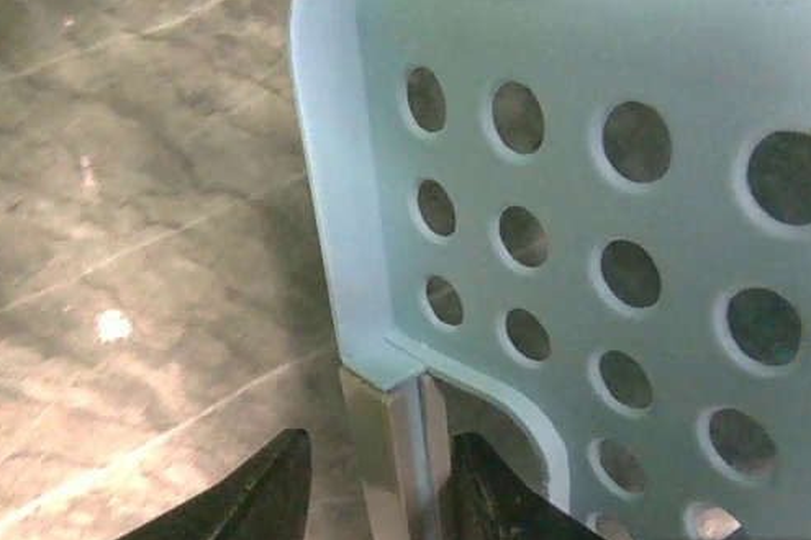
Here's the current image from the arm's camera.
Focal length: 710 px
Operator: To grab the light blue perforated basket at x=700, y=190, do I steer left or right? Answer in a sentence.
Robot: It's right for the light blue perforated basket at x=700, y=190.
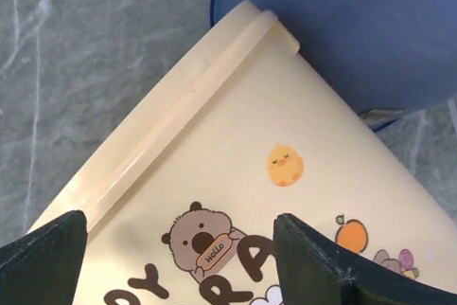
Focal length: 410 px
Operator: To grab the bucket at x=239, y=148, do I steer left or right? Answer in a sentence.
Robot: It's right for the bucket at x=239, y=148.
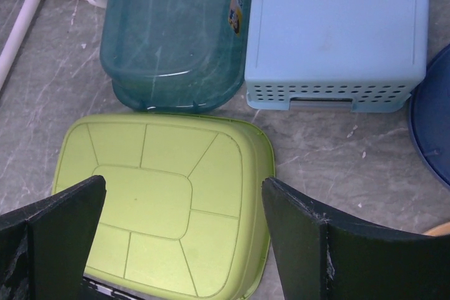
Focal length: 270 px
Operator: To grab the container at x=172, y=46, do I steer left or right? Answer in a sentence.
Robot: It's left for the container at x=172, y=46.
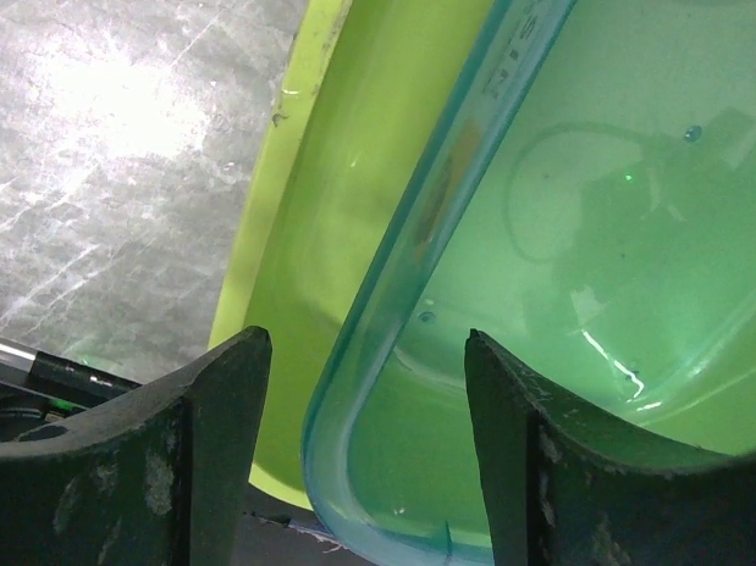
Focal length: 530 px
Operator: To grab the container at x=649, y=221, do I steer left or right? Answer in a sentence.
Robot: It's right for the container at x=649, y=221.
